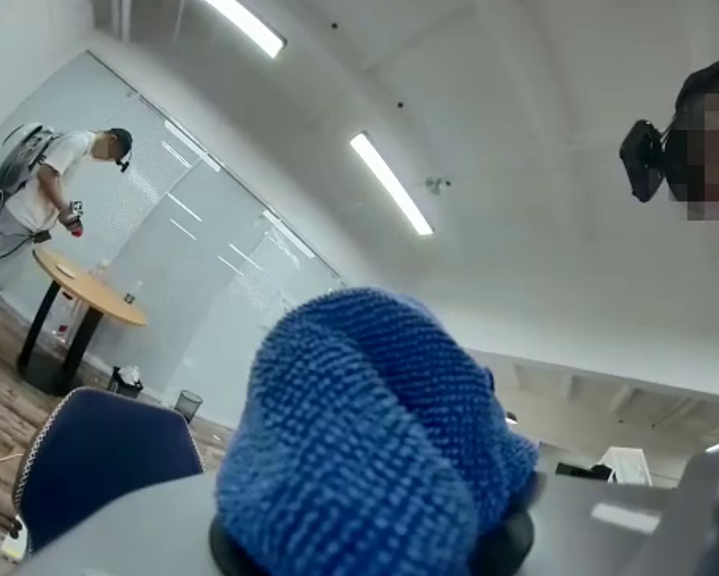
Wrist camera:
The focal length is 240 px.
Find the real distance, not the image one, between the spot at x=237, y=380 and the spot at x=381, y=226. 2.82 m
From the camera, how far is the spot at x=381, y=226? 3.54 m
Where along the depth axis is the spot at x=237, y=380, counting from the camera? 2.43 m
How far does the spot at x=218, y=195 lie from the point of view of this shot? 2.35 m
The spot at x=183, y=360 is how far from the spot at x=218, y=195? 1.76 m
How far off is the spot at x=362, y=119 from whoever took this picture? 2.54 m
